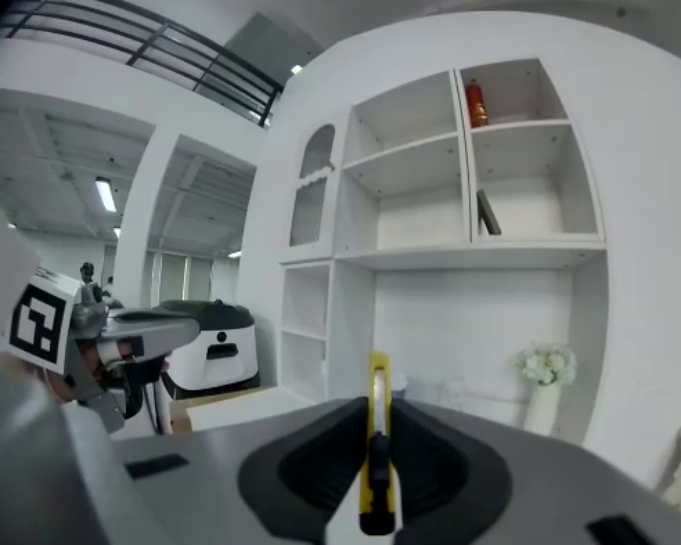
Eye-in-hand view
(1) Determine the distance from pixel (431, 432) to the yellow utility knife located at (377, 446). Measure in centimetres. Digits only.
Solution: 4.2
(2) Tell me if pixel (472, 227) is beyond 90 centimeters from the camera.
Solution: No.
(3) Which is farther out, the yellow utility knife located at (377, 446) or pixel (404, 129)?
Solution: pixel (404, 129)
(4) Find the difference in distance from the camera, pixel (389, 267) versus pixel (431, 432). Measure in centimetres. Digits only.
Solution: 67.1
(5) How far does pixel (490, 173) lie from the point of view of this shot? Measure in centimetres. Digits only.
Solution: 53.8
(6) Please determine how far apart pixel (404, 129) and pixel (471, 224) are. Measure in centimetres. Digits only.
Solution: 65.6
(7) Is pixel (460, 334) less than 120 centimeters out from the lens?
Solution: Yes.
